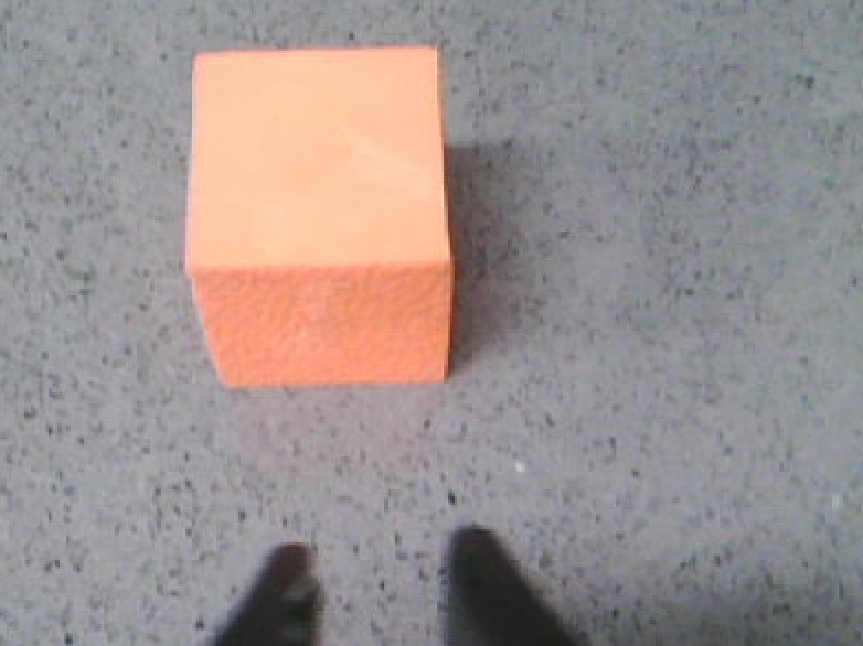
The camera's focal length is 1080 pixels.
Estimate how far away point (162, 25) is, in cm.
35.2
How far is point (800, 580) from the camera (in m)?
0.258
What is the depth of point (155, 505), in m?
0.270
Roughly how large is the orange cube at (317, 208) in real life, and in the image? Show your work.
Real size ≈ 8.3 cm
Edge pixels: (314, 51), (321, 382)
Size in the image = √((321 − 314)² + (382 − 51)²) = 331 px
